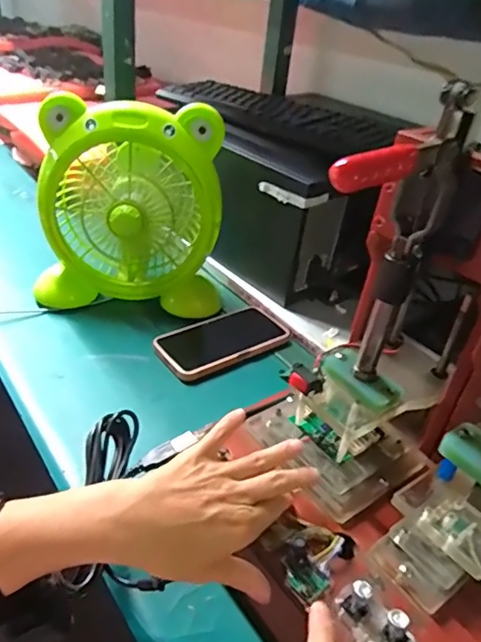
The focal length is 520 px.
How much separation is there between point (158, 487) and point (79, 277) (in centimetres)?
45.0

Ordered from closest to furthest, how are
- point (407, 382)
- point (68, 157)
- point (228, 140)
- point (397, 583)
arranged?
point (397, 583) < point (407, 382) < point (68, 157) < point (228, 140)

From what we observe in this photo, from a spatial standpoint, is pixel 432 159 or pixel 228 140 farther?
pixel 228 140

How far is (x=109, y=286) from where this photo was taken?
27.92 inches

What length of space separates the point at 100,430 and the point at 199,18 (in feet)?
4.698

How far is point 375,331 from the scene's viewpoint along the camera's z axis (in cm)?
39.1

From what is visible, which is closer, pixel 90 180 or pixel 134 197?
pixel 134 197

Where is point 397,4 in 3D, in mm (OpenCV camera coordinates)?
(267, -544, 916)

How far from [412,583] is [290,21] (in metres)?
0.997

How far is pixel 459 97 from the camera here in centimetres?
29.6

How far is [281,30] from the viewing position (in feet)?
3.326

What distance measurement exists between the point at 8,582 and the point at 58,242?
48.9cm

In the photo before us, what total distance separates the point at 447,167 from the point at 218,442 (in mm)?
227

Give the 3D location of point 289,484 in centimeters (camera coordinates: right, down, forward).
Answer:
(3.2, 11.2, 36.0)

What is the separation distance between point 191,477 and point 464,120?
0.270 metres

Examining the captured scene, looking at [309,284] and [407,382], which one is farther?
[309,284]

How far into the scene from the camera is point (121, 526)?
0.294 metres

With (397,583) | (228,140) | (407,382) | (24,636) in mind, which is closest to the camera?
(24,636)

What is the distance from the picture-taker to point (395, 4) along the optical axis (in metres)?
0.919

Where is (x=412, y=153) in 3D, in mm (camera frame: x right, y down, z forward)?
(93, -91, 292)

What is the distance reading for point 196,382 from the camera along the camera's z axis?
2.027ft

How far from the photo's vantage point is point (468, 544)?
0.346m

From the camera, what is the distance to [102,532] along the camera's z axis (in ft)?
0.952
